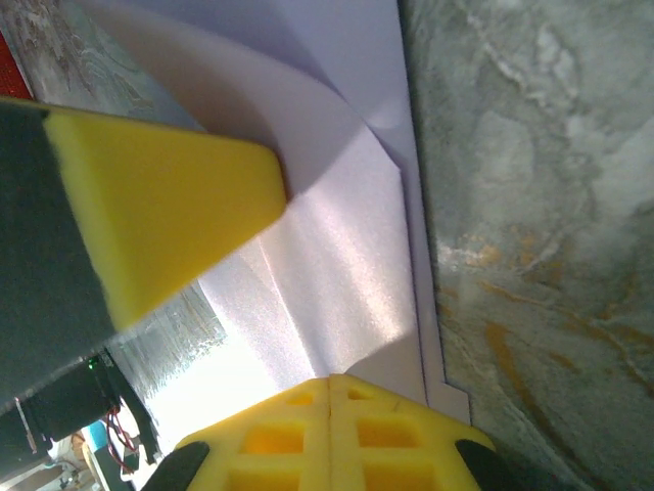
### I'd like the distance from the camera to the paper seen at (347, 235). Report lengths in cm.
7.4 centimetres

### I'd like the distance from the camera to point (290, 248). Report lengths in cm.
9.0 centimetres

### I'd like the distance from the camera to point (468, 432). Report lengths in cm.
6.6 centimetres

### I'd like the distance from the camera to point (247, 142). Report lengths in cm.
7.7 centimetres

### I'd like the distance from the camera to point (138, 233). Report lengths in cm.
6.4 centimetres

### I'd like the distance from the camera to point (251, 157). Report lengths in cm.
7.7 centimetres

